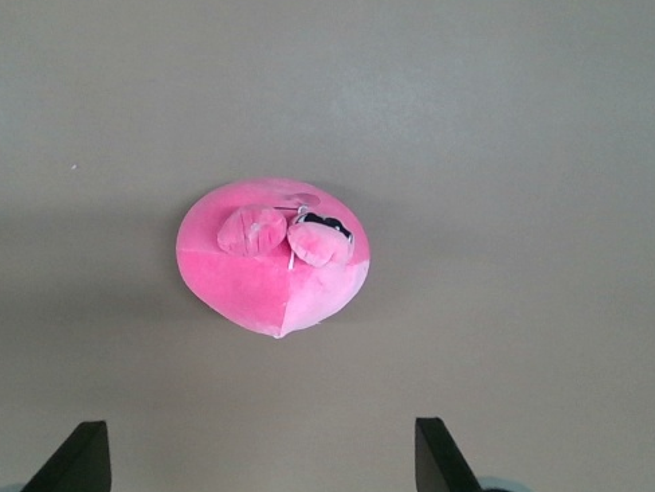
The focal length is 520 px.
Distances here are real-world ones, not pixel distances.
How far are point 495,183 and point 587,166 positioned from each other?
10.3 centimetres

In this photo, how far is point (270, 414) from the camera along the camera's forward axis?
2.032ft

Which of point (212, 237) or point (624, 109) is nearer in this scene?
point (212, 237)

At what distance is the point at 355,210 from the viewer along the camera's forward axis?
1.904 ft

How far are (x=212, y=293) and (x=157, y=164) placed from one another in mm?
177

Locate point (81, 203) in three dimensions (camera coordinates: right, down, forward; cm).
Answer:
(-27.2, -4.7, 55.7)

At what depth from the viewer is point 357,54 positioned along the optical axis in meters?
0.549

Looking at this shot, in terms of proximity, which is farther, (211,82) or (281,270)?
(211,82)

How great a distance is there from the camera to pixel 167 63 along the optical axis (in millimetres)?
536

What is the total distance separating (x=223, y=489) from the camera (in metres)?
0.633

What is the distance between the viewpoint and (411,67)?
0.556 m

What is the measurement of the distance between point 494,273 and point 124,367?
1.453 feet

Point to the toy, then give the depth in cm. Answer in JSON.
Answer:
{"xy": [277, 256], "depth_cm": 42.5}

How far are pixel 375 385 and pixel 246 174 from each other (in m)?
0.289

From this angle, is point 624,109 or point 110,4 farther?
point 624,109

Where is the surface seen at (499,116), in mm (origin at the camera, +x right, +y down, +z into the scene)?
(187, -141, 573)

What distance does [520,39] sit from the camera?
55.9 centimetres

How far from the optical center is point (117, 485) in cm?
62.1
